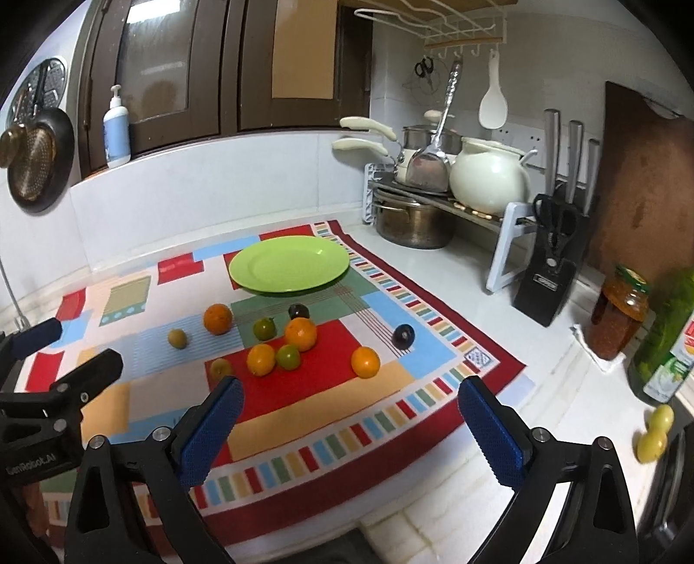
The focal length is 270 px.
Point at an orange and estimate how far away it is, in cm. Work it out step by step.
Pixel: (365, 359)
Opposite edges: (365, 346), (365, 378)
Apparent span = 378 - 346 = 32 px
Real span ~ 3.4 cm
Depth = focal length * real span / apparent span = 270 * 3.4 / 32 = 28.7 cm
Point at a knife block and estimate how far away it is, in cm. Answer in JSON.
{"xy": [545, 284], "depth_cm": 34.0}
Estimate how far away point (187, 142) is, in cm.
43.2
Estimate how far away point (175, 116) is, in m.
0.38
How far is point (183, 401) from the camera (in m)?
0.23
